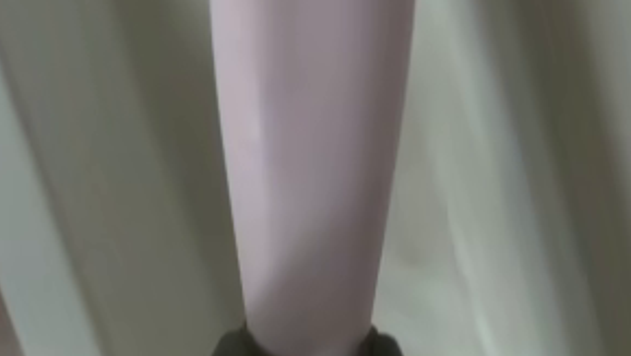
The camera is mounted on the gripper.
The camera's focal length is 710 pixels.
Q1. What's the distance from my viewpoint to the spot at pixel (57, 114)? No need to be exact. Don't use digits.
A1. seven inches

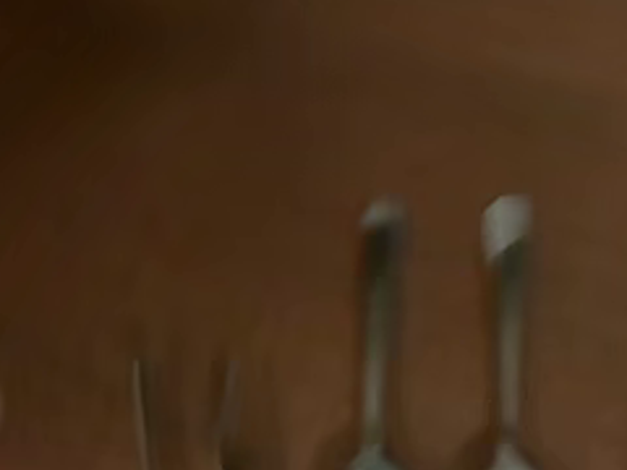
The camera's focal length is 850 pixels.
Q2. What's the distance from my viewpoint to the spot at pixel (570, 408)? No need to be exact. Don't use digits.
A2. fifteen inches

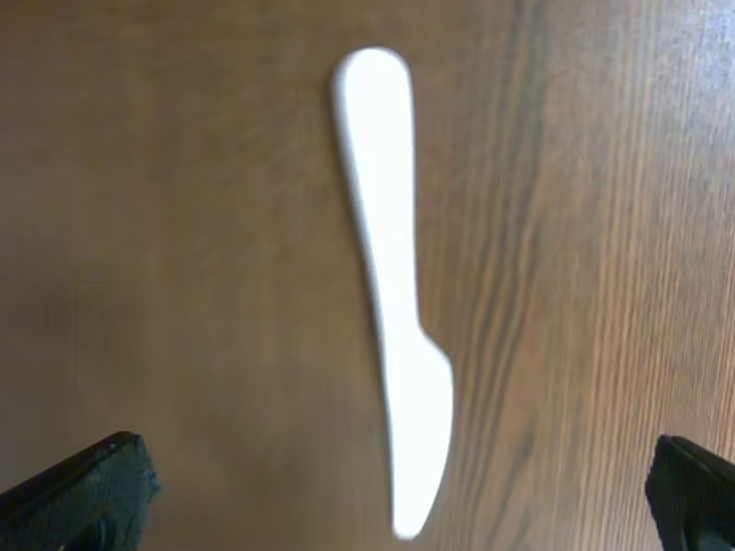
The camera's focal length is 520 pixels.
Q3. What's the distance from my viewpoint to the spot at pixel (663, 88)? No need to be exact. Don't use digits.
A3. six inches

